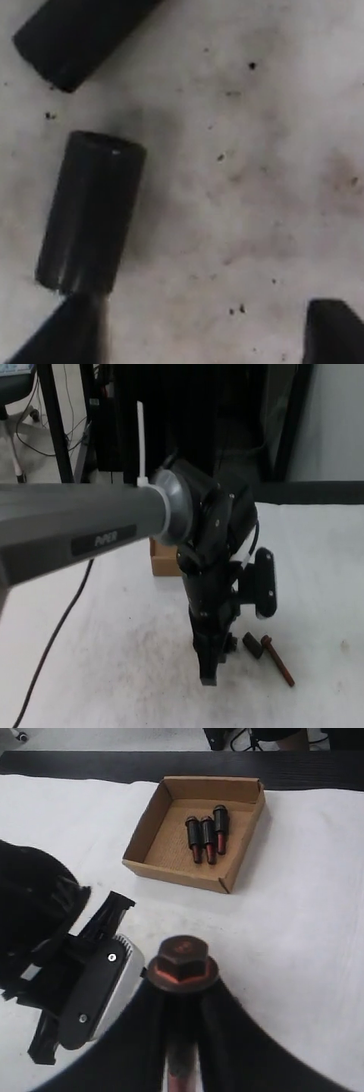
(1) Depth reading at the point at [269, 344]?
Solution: 6.5 inches
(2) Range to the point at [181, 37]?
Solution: 6.2 inches
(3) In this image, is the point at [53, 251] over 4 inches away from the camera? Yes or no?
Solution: yes
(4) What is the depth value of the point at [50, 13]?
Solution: 5.8 inches
